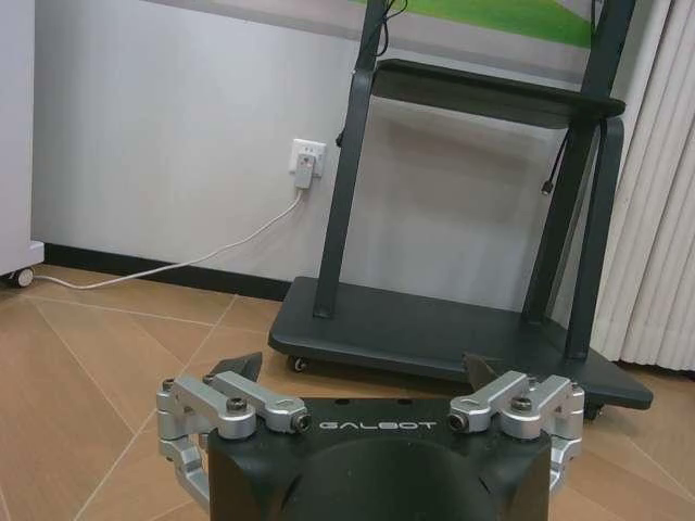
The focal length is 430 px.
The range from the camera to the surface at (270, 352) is 86 cm.
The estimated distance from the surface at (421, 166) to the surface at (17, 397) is 95 cm.
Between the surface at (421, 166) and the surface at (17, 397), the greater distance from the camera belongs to the surface at (421, 166).
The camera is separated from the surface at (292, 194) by 112 cm.
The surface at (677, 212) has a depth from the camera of 100 cm.
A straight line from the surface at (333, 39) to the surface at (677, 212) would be 92 cm long.
